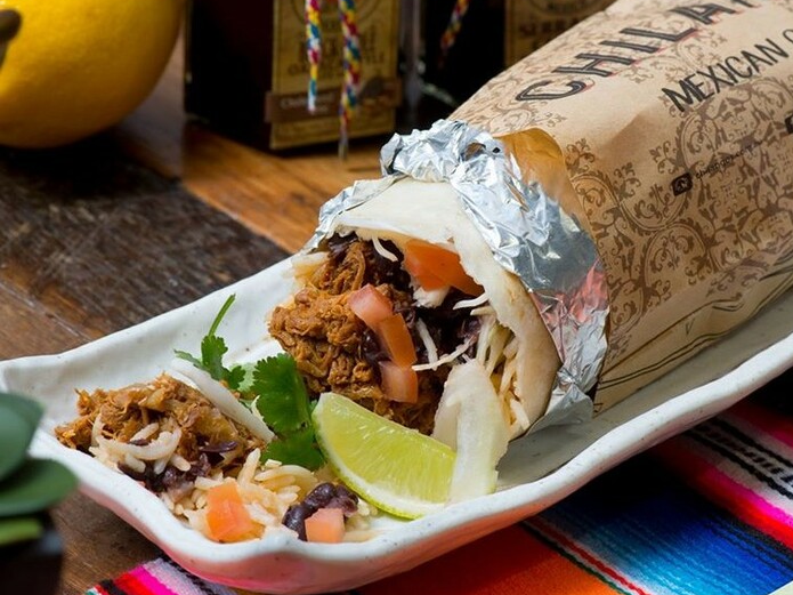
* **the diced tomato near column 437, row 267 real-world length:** 1.0 in
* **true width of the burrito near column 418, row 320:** 3.3 in
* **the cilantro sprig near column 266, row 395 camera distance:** 26.4 in
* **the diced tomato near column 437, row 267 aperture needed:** 0.5 in
